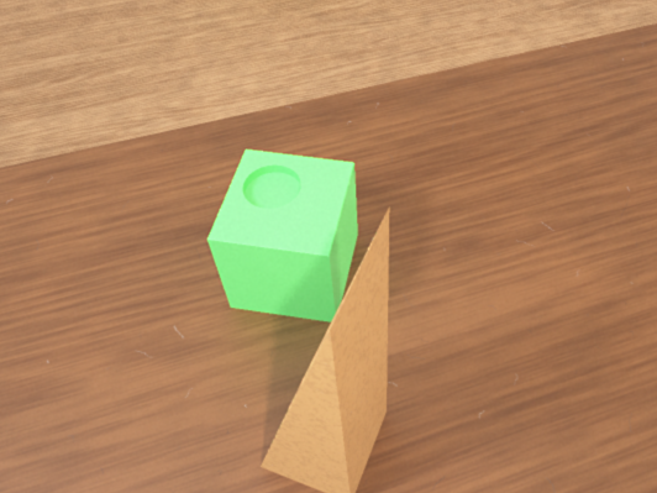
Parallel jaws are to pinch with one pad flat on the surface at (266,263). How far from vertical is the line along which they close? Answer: 90 degrees
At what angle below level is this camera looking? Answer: 53 degrees
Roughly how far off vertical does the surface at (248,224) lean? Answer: 90 degrees
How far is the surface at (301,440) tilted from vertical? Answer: 0 degrees
